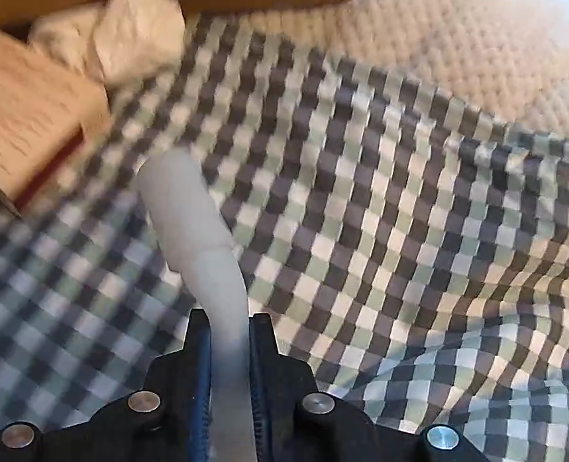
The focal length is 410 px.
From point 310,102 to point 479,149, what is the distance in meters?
0.091

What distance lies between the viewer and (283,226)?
18.5cm

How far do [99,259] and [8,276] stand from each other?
4.5 cm

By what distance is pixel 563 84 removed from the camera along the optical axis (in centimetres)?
19.8

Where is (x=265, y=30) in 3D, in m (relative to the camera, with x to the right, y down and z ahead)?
(-0.009, -0.122, 0.226)

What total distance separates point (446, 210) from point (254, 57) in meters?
0.131

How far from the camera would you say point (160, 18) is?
20.8 centimetres

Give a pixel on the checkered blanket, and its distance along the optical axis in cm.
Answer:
(429, 204), 19.2 cm

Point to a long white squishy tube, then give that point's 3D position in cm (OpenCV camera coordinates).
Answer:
(194,231), at (-3.0, 0.0, 13.4)

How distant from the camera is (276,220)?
0.186 meters

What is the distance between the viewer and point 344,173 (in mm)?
197

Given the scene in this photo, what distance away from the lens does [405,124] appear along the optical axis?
0.673ft

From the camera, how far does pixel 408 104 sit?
0.679ft

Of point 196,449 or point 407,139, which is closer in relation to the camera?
point 196,449

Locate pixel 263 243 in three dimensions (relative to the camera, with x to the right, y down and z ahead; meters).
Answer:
(-0.009, 0.005, 0.180)

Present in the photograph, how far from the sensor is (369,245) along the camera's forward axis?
187 mm

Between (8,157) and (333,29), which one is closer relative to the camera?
(8,157)
